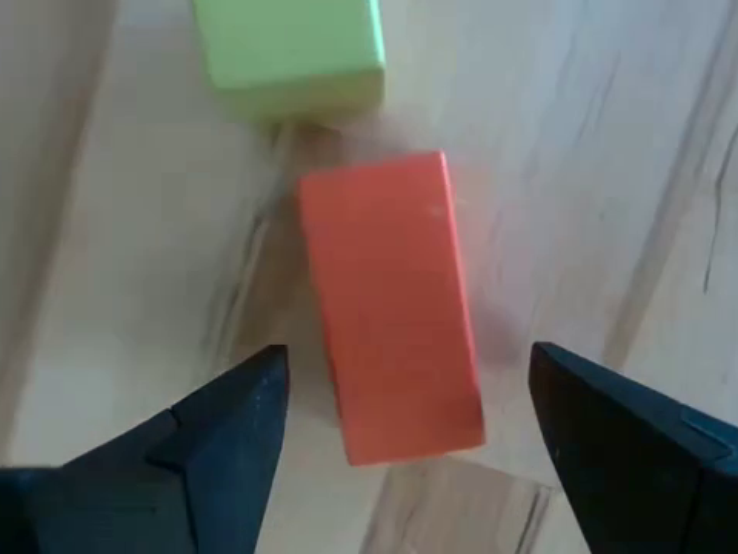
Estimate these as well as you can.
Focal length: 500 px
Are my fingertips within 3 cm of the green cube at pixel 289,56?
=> no
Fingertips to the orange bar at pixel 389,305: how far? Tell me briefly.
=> The orange bar at pixel 389,305 sits 0.018 m from the gripper's fingertips.
